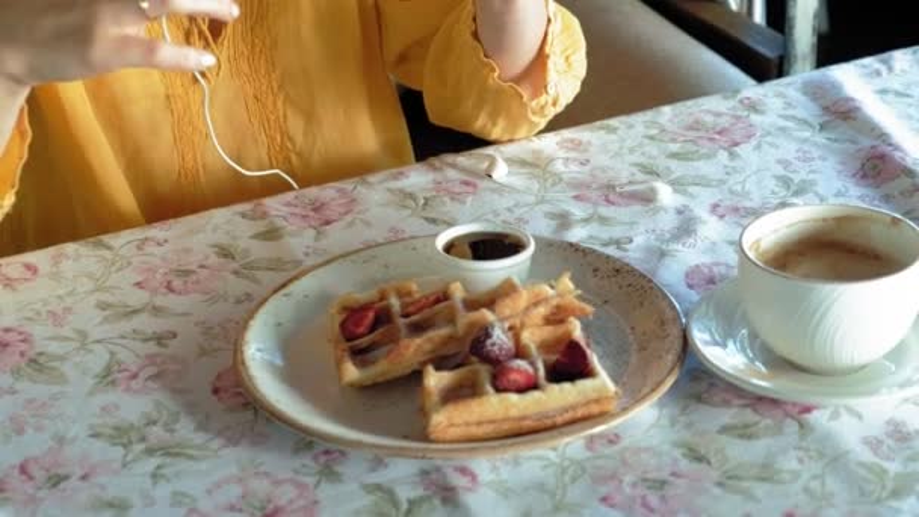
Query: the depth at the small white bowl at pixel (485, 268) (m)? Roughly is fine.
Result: approx. 1.08 m
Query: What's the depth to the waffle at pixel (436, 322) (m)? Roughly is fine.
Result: approx. 1.04 m
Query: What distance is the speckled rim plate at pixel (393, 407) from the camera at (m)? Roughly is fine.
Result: approx. 1.01 m
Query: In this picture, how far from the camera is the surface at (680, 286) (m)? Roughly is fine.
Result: approx. 1.11 m
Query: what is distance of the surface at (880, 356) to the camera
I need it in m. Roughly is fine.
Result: approx. 0.99 m
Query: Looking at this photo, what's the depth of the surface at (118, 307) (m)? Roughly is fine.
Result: approx. 1.14 m
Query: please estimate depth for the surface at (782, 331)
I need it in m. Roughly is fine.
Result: approx. 0.98 m
